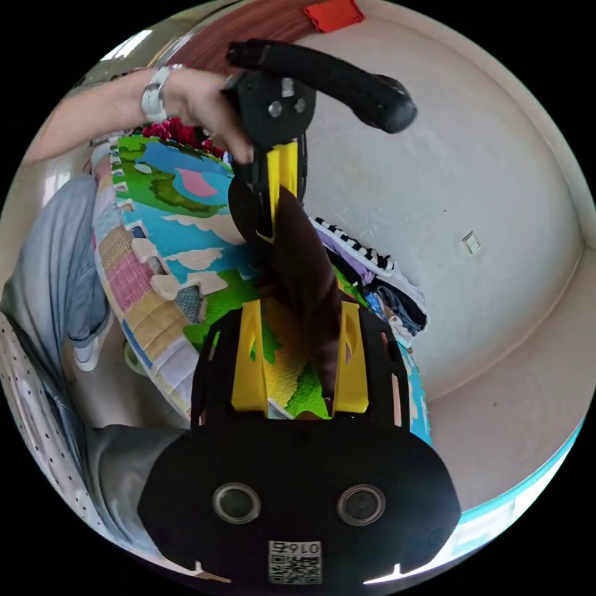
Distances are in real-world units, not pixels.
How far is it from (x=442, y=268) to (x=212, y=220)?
1.153 meters

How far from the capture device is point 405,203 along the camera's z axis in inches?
30.72

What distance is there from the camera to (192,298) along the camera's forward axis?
0.199m

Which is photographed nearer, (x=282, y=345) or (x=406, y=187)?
(x=282, y=345)

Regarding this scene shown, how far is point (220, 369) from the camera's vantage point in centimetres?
7.1

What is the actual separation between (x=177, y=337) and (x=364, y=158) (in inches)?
45.83

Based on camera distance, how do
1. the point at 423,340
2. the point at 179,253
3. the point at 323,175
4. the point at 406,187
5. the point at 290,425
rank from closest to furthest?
the point at 290,425
the point at 179,253
the point at 406,187
the point at 323,175
the point at 423,340

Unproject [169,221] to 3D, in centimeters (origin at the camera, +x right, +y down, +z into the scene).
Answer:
(-21.4, -13.4, 22.3)

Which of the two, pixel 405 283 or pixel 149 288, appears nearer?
pixel 149 288

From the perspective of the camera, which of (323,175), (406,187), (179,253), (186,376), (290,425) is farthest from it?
(323,175)

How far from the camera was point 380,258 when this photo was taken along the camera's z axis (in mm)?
767

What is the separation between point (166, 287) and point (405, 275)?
1108 mm

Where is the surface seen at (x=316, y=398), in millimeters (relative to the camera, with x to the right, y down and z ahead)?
(23, 128, 211)

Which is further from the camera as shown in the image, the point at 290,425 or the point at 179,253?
the point at 179,253

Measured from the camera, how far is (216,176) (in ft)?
1.532

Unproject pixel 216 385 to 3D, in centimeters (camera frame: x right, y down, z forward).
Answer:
(-3.5, 3.5, 6.4)

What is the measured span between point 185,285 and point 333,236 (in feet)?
2.112

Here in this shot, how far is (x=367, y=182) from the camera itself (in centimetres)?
81.0

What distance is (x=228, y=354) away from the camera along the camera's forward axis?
77 millimetres

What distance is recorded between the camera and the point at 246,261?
0.958 ft

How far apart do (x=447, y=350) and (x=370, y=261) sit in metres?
0.991

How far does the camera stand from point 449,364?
3.331 ft

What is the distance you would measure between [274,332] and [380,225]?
3.128ft
